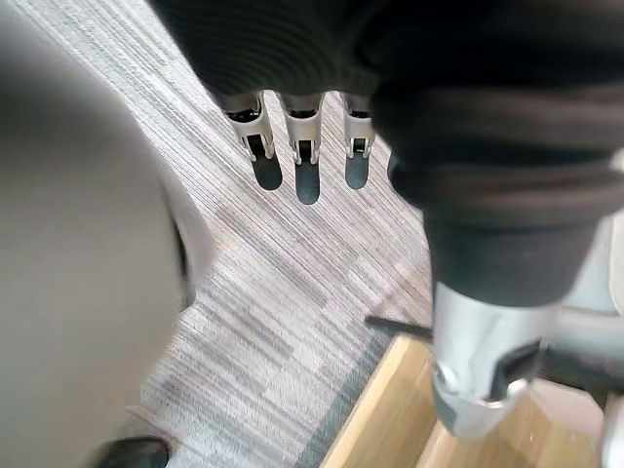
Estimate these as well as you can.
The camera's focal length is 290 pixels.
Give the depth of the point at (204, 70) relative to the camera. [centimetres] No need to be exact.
8 cm

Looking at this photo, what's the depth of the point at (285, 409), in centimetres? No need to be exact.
56 cm

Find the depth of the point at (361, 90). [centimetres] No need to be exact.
7 cm

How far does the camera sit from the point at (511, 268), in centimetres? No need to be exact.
5 cm

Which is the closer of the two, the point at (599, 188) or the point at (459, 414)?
the point at (599, 188)

